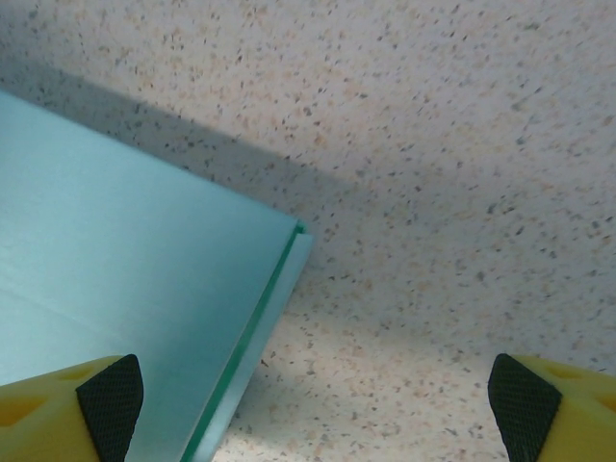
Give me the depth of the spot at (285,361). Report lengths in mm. Approximately 166 mm.
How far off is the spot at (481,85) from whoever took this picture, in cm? I'd estimate 18.3 cm.
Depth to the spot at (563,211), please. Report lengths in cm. The camera is 17.3 cm from the spot at (563,211).
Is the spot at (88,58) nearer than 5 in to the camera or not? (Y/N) N.
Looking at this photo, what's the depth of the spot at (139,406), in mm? Estimated at 93 mm.
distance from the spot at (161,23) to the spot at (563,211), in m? Roughly 0.218 m in a straight line.
